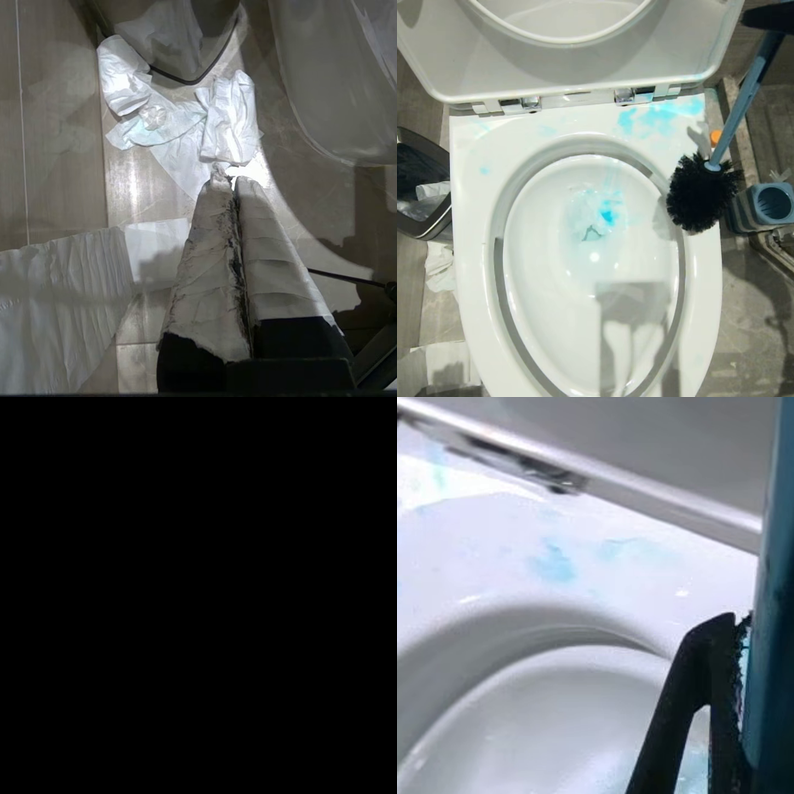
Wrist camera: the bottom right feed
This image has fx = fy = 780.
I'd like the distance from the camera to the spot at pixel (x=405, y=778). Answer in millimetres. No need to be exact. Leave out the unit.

473

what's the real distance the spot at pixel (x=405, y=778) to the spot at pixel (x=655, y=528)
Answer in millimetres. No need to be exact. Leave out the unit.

218

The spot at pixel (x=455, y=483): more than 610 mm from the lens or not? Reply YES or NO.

NO.

